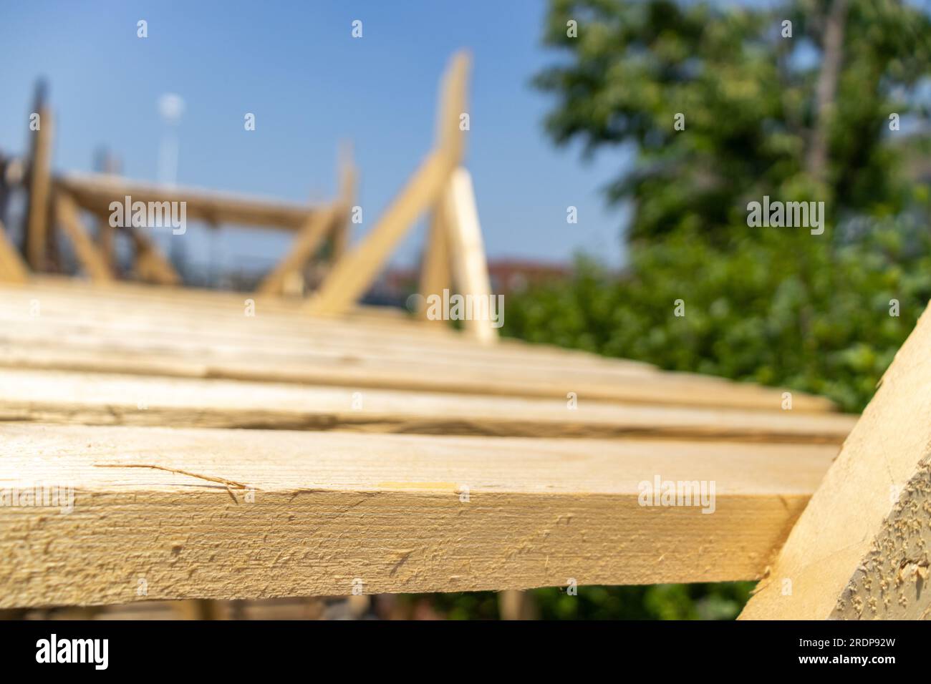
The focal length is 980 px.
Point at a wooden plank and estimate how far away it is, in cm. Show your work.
Pixel: (193, 197)
Edge pixels: (56, 184), (317, 209)
Apparent size = sqrt((317 - 56)**2 + (209 - 184)**2) = 262 px
Physical size ~ 130.0 cm
Distance from the camera = focal length * physical size / apparent size = 980 * 130.0 / 262 = 486.3 cm
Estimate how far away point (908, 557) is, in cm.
133.5
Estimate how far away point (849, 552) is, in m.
1.339
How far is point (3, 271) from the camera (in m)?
2.961
